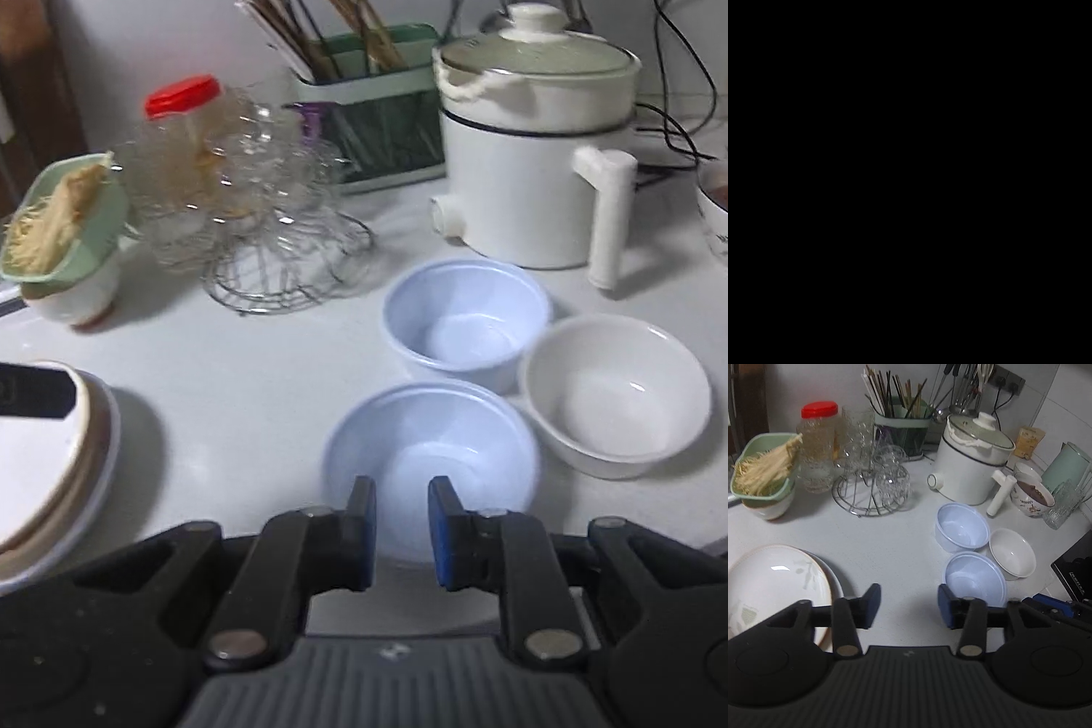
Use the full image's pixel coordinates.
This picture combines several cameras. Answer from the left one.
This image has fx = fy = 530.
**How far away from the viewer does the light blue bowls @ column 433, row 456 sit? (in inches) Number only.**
13.3

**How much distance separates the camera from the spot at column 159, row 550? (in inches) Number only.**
3.2

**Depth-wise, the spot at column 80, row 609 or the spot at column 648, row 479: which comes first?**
spot at column 80, row 609

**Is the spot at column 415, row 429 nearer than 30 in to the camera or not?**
Yes

